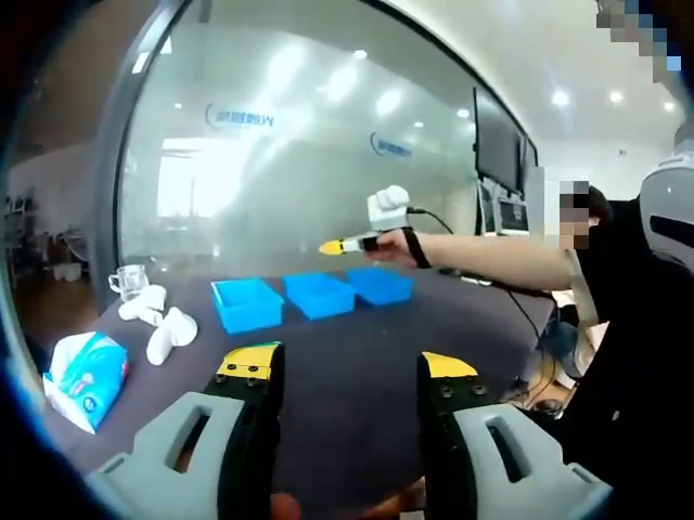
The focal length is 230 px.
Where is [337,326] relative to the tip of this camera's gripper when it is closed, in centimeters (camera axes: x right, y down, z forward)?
(-2.8, 9.6, 29.3)

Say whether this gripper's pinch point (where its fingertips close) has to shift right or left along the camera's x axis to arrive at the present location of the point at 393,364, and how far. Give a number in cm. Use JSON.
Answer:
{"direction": "right", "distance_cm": 6.0}

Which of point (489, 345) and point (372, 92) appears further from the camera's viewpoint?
point (372, 92)

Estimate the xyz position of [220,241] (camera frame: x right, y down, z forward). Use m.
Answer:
(-0.415, -0.025, 0.633)

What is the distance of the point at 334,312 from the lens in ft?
1.540

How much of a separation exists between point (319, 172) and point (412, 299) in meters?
0.531

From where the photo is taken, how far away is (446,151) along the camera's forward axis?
1177 mm

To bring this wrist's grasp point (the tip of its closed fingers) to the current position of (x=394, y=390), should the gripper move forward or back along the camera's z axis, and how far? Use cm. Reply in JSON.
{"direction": "forward", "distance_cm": 12.0}

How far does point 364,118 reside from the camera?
845mm

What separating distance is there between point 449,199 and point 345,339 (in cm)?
113.5

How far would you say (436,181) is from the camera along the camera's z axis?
115.6 cm

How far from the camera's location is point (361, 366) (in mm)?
296

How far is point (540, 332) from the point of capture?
1.145 ft

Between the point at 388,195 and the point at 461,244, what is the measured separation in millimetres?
146

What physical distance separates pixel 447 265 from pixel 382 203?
0.155m

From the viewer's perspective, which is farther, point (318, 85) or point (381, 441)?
point (318, 85)

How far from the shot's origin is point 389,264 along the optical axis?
1.013 meters

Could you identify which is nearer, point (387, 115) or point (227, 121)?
point (227, 121)

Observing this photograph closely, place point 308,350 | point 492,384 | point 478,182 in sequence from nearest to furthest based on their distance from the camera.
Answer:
1. point 492,384
2. point 308,350
3. point 478,182

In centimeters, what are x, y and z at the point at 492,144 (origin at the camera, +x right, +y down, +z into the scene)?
(58.2, -43.8, 76.4)

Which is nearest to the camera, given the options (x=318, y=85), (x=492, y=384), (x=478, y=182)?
(x=492, y=384)

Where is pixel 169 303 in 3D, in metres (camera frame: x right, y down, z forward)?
(-0.429, 0.128, 0.398)

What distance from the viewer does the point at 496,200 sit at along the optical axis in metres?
1.214

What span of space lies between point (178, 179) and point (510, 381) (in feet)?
2.944

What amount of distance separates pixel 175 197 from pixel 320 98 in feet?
2.018

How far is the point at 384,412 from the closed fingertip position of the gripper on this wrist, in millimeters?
159

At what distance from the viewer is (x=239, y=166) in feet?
2.047
